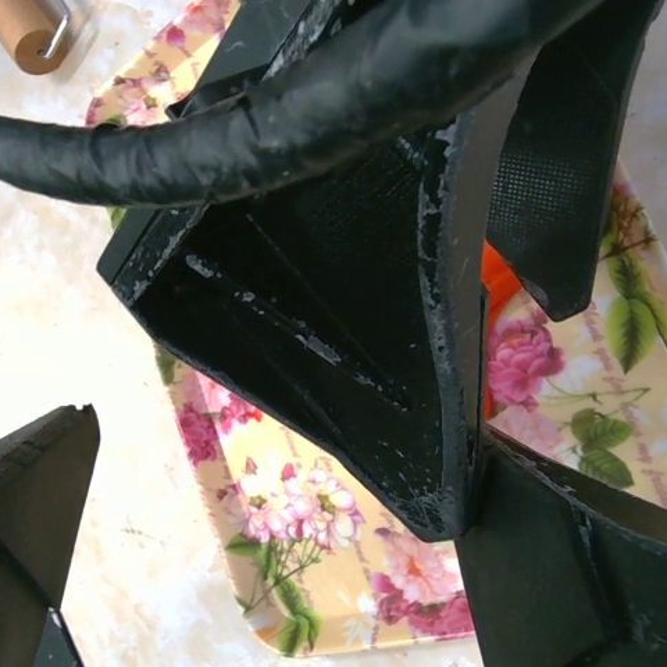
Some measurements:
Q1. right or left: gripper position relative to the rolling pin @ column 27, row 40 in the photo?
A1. right

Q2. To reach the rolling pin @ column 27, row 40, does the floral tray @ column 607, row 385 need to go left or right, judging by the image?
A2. left

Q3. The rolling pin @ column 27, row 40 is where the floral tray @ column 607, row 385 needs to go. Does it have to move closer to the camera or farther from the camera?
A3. farther

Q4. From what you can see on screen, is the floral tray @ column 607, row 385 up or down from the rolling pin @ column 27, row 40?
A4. down

